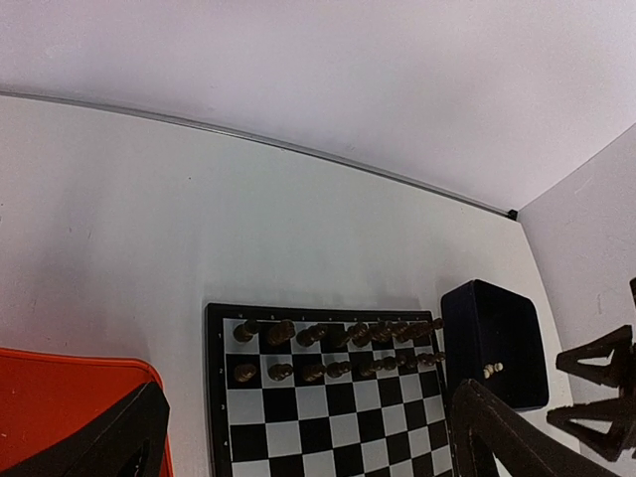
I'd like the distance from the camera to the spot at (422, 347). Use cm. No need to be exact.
38cm.
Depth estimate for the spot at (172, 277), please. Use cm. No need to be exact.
30cm.
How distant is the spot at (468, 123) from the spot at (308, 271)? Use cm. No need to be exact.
36cm.
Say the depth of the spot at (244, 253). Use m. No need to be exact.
0.35m.
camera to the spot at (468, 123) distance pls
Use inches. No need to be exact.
19in.
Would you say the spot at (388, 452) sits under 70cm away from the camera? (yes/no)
Yes.
